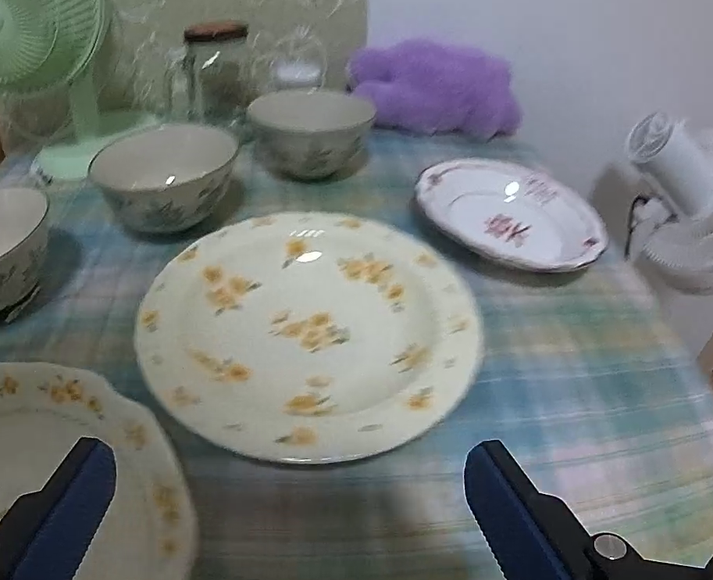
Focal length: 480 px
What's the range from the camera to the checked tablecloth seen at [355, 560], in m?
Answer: 0.202 m or so.
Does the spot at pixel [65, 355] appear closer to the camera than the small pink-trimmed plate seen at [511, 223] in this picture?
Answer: Yep.
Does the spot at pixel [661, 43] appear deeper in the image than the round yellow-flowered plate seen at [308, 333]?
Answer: Yep.
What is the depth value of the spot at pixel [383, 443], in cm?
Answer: Close to 21.8 cm.
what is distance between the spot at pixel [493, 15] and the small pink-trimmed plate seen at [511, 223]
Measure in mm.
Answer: Roughly 356 mm in a straight line.
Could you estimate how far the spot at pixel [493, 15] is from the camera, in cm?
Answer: I'd say 57.6 cm.
